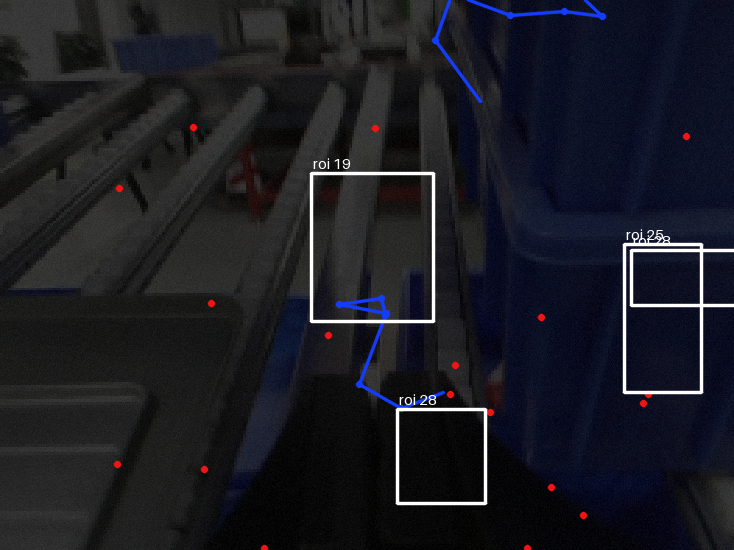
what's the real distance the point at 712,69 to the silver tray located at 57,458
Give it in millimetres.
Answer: About 386 mm
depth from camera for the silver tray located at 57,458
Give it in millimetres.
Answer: About 340 mm
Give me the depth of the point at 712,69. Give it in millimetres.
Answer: About 207 mm
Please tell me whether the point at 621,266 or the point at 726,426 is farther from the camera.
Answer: The point at 726,426
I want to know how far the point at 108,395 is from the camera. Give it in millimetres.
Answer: About 368 mm
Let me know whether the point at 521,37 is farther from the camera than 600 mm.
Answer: No
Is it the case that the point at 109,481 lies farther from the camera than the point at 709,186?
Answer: Yes
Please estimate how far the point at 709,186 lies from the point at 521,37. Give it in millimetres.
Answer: About 124 mm
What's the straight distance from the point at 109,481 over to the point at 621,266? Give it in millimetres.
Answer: About 283 mm
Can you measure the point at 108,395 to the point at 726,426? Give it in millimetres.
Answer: About 357 mm
